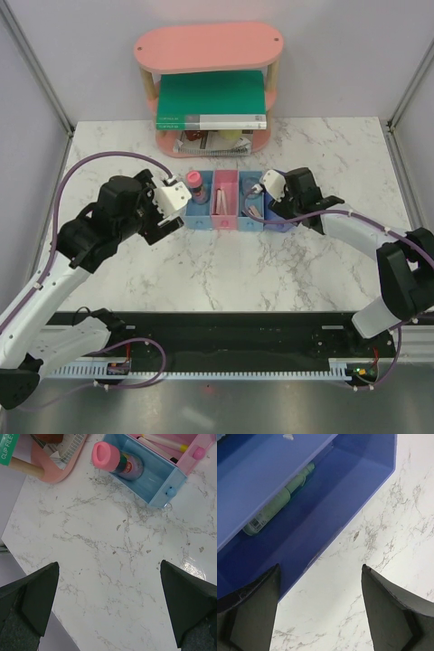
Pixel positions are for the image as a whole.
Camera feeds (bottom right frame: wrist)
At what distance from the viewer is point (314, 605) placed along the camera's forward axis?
250 millimetres

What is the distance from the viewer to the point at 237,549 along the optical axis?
0.570 feet

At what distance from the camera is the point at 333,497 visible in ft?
0.571

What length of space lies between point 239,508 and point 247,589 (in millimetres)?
40

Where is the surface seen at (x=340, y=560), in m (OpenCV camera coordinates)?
(0.019, 0.023, 0.253)

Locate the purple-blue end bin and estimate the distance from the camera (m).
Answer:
(366, 463), 0.180 m

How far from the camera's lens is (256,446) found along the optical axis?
0.117 m

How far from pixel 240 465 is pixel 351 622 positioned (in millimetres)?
258

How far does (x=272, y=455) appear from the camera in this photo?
0.365 feet

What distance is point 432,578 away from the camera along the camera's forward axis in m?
0.392

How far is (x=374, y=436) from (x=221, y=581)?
0.164m

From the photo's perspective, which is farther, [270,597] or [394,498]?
[394,498]

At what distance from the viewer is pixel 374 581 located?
0.369ft

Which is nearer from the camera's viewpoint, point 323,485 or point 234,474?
point 234,474

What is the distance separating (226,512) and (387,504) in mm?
219

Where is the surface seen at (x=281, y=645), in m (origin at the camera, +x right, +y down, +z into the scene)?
(-0.051, 0.120, 0.239)

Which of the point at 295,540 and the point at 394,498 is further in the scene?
the point at 394,498

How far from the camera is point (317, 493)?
18.0 centimetres
